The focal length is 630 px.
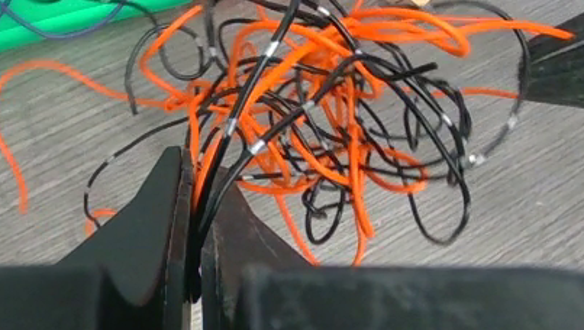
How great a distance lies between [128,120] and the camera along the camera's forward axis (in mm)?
267

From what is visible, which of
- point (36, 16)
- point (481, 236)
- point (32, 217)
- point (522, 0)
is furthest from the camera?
point (522, 0)

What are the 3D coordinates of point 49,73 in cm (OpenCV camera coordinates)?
(-10.6, -4.0, 26.0)

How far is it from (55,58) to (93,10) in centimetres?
3.9

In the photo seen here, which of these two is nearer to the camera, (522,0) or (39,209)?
(39,209)

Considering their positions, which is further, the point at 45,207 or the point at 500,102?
the point at 500,102

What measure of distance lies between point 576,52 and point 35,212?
20.1 cm

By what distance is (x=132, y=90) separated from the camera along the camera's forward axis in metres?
0.269

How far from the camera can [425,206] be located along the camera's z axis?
0.298m

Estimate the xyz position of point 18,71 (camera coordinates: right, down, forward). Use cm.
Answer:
(-11.9, -4.0, 25.6)

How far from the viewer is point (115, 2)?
0.236 m

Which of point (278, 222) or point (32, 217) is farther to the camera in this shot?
point (278, 222)

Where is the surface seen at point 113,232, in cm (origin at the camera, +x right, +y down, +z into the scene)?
(-2.8, 1.0, 9.5)

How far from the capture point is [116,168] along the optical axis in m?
0.262

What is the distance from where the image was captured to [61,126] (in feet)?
0.847

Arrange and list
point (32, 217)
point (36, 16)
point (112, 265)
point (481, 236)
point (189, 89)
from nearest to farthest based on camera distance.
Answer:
point (112, 265)
point (36, 16)
point (32, 217)
point (189, 89)
point (481, 236)

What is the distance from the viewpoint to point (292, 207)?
0.278 metres

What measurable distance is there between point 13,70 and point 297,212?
0.453ft

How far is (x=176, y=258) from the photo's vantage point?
94 mm

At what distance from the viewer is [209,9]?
0.274 m

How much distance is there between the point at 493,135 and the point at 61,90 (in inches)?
8.03

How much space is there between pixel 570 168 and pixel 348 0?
0.134 m
